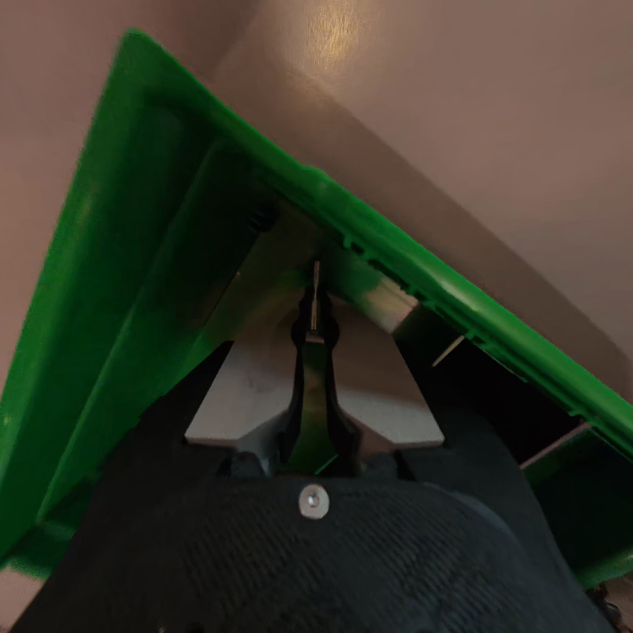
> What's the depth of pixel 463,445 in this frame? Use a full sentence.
Seen from the camera, pixel 463,445 lies at a depth of 63 mm.
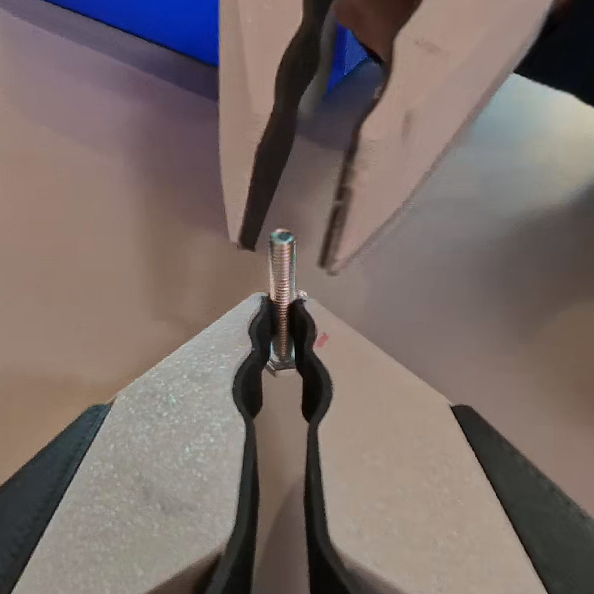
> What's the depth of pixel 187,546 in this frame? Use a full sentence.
Seen from the camera, pixel 187,546 lies at a depth of 68 mm.
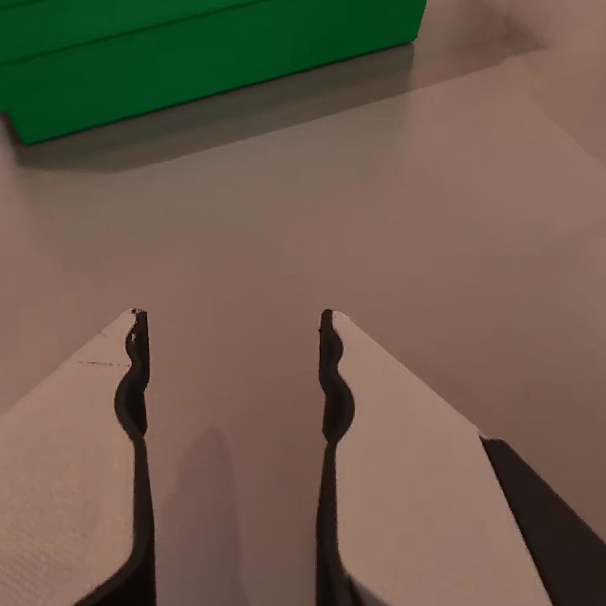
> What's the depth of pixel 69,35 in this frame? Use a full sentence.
Seen from the camera, pixel 69,35 lies at a depth of 312 mm.
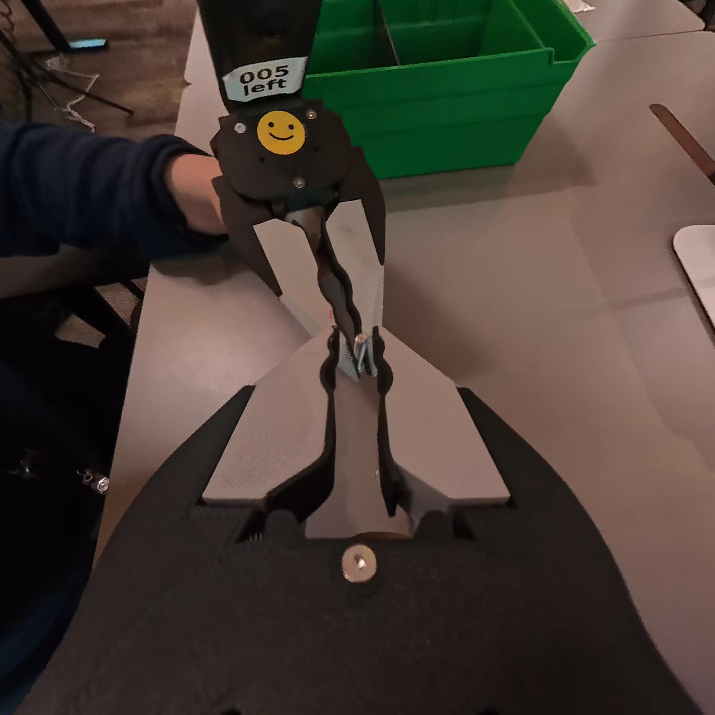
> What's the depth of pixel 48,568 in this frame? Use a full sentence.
Seen from the camera, pixel 48,568 lies at a depth of 249 mm.
